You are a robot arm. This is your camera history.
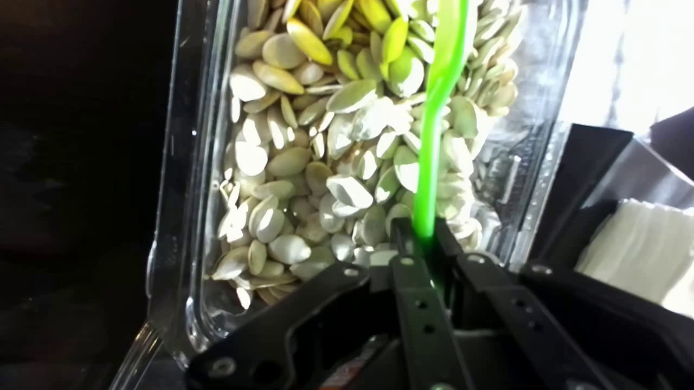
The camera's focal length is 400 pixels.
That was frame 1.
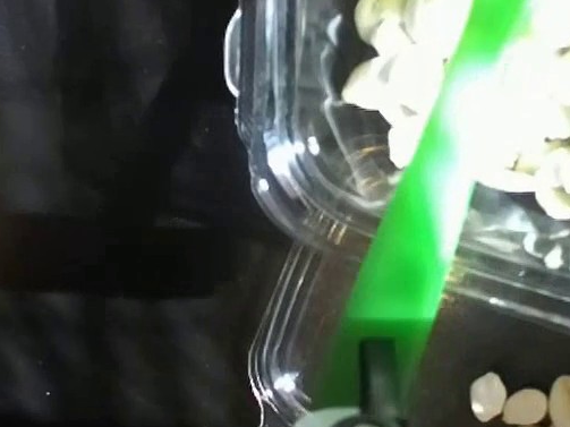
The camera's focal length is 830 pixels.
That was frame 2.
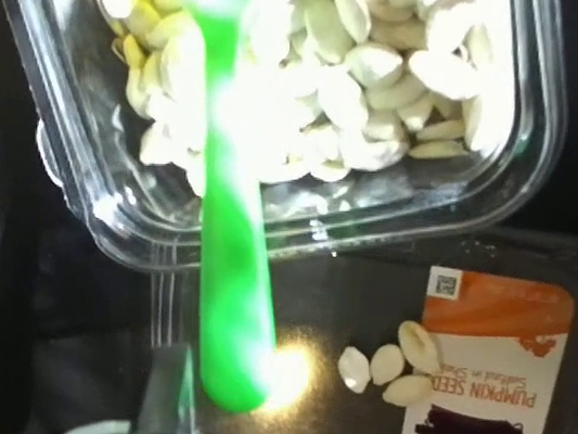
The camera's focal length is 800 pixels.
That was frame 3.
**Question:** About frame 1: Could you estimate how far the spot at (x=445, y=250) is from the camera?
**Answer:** 13.9 centimeters

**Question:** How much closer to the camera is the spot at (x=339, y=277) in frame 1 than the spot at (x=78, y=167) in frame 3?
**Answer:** 11.9 centimeters

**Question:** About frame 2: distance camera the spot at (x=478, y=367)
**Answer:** 26.3 centimeters

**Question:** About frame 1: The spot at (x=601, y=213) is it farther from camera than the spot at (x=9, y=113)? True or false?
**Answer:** true

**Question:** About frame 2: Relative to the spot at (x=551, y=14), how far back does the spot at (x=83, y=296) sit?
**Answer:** 16.9 centimeters

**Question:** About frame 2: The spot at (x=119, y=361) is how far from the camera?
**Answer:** 35.9 centimeters

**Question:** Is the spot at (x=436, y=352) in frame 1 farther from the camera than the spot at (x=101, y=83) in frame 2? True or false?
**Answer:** false

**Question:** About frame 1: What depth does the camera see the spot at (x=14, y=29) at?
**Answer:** 14.8 centimeters

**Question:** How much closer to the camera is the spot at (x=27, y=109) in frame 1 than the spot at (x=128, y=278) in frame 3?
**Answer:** 15.7 centimeters

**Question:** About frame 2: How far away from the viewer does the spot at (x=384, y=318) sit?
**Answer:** 16.9 centimeters

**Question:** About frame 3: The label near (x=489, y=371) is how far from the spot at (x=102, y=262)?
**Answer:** 15.5 centimeters

